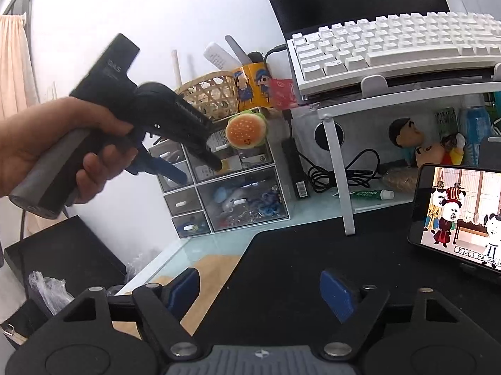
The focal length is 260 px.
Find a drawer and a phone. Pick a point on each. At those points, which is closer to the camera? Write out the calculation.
Drawer: at (184, 201), depth ≈ 46.8 cm
Phone: at (485, 218), depth ≈ 14.8 cm
Comparison: 14.8 < 46.8
Closer: phone
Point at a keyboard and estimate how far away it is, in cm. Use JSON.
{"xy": [336, 56], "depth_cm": 24.8}
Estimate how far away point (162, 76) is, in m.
0.55
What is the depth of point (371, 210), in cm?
35.3
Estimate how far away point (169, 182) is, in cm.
46.1
